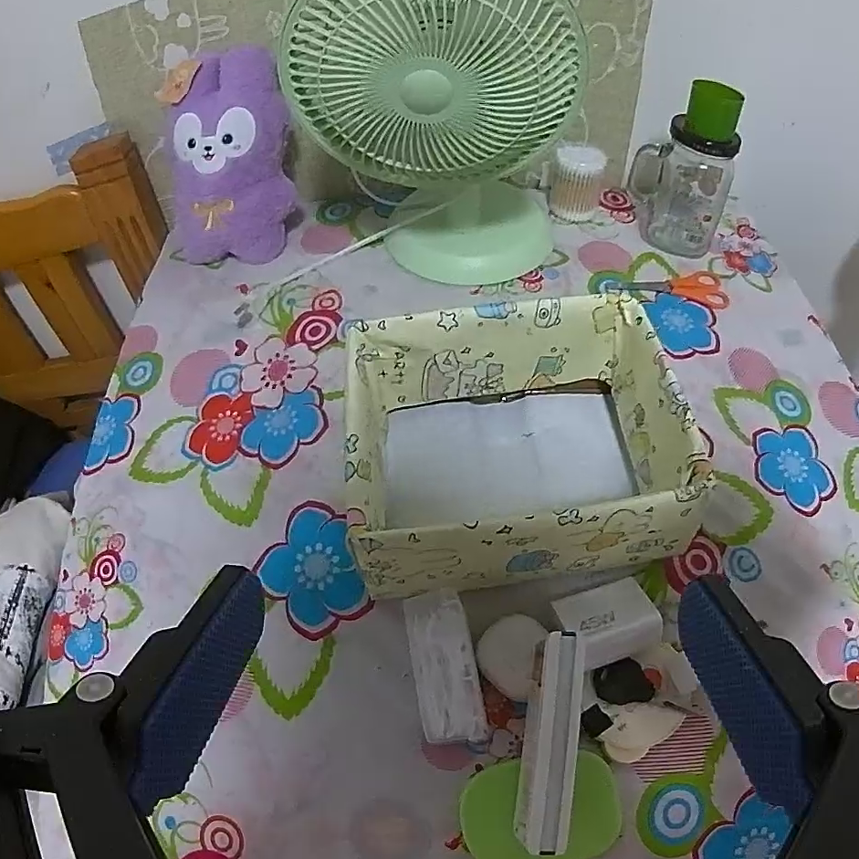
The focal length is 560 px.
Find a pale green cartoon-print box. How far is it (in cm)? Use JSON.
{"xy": [480, 350], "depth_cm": 38.0}
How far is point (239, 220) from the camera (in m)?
0.500
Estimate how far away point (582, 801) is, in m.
0.265
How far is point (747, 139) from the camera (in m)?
0.589
